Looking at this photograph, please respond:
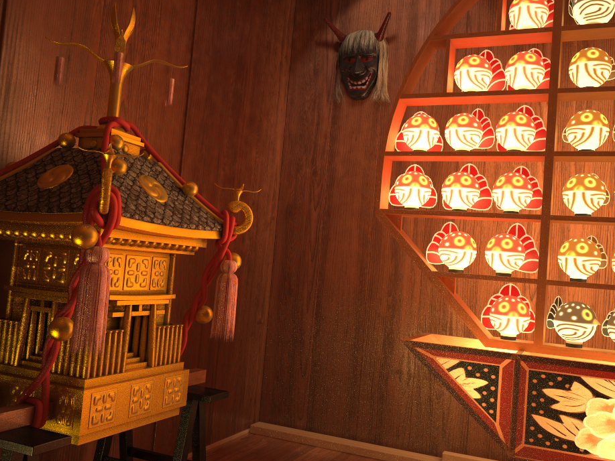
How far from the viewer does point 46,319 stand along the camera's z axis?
5.06 ft

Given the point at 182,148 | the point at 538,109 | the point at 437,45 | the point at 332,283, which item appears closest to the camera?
the point at 437,45

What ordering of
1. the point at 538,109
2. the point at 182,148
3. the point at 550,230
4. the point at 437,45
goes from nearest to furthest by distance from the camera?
the point at 550,230, the point at 437,45, the point at 182,148, the point at 538,109

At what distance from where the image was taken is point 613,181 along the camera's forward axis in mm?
2439

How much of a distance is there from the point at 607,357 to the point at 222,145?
176 cm

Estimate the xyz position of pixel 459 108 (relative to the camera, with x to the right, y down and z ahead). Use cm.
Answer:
(72, -58, 276)

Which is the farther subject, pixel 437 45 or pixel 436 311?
pixel 436 311

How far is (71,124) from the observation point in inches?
76.1

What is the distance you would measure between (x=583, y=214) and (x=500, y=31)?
28.3 inches

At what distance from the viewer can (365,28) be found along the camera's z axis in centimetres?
301

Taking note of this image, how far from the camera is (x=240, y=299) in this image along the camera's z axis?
2860 millimetres

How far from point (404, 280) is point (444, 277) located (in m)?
0.67

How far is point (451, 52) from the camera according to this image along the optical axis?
2.19m

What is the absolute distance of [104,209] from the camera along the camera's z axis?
1.28 meters

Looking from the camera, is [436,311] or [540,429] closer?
[540,429]

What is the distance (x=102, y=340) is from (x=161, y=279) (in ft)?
1.28

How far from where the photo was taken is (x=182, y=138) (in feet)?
7.95

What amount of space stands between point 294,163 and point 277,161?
0.28 ft

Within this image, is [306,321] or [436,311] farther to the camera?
[306,321]

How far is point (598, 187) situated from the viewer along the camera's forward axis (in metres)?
1.90

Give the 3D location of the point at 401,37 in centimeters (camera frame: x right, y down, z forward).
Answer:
(47, -96, 292)

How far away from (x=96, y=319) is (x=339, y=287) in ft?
5.84

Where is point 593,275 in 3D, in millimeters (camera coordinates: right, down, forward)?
(1218, 193, 2440)
